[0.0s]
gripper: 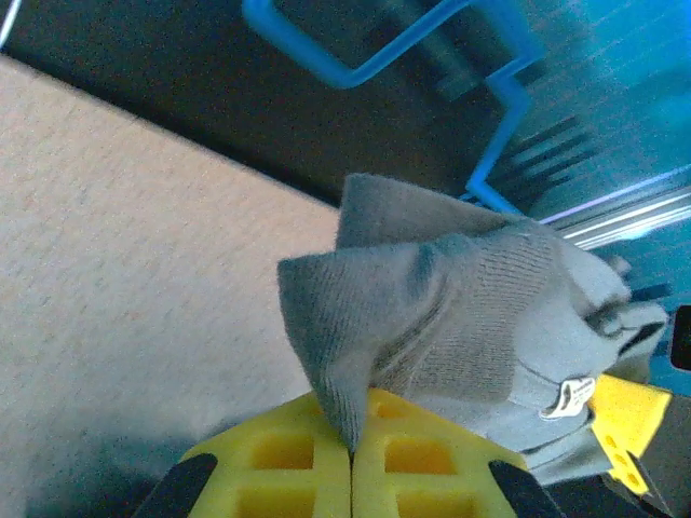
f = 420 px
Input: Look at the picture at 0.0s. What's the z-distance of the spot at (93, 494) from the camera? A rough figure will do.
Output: Approximately 264 millimetres.
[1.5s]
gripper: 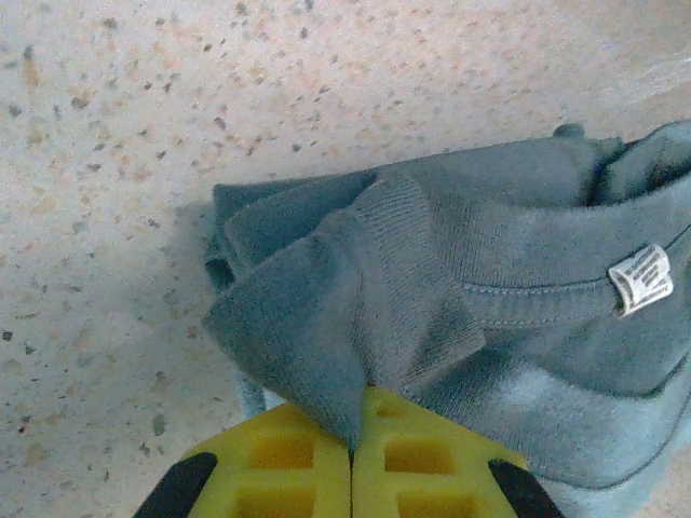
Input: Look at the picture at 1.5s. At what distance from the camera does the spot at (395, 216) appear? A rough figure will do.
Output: It's 97 millimetres away.
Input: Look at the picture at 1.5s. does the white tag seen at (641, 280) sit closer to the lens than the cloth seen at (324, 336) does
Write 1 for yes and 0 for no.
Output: 0
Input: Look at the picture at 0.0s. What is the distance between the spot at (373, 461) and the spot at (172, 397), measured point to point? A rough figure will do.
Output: The distance is about 302 millimetres.
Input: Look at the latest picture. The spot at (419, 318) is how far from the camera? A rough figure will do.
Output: It's about 99 millimetres away.
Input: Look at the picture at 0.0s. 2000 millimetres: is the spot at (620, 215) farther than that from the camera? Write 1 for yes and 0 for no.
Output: 0
